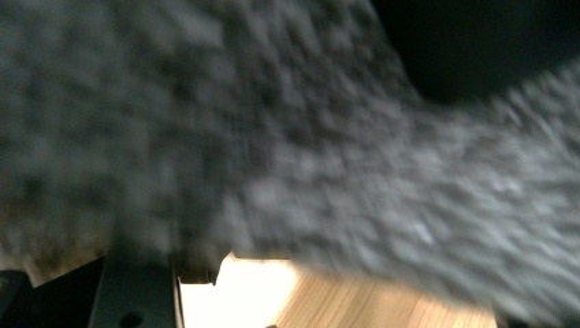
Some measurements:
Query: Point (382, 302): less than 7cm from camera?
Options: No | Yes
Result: No
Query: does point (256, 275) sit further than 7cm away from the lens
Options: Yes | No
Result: Yes
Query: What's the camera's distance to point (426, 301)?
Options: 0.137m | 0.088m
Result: 0.137m
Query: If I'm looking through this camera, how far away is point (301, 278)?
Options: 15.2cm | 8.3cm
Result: 15.2cm
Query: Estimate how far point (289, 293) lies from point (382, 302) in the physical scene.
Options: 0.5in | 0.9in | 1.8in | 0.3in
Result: 1.8in
